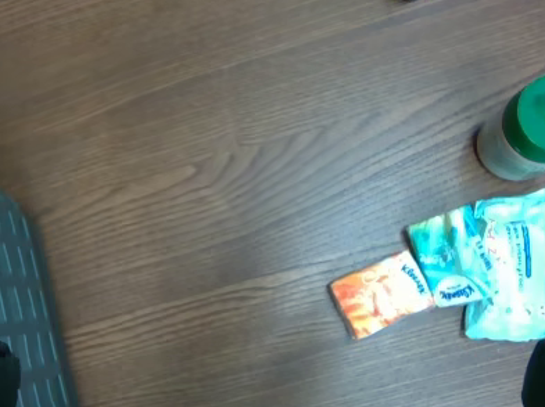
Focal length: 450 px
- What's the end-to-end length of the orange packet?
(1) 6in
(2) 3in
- (2)
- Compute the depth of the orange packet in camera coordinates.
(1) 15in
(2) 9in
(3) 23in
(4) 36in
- (1)
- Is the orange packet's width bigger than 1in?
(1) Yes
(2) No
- (1)
